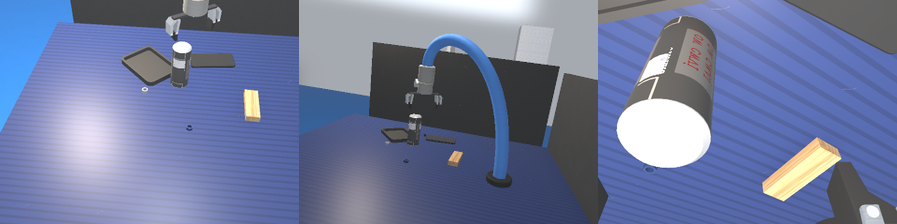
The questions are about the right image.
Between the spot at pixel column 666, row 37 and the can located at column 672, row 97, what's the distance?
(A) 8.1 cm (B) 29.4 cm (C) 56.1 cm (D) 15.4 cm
(A)
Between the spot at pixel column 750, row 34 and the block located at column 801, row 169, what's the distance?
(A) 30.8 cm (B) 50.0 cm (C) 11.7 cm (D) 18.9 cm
(D)
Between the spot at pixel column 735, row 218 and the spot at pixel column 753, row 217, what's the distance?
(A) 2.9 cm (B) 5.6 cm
(A)
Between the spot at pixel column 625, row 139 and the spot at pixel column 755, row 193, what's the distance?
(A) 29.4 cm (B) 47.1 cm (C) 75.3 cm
(A)
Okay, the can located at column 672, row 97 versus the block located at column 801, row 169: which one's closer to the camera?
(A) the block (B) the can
(B)
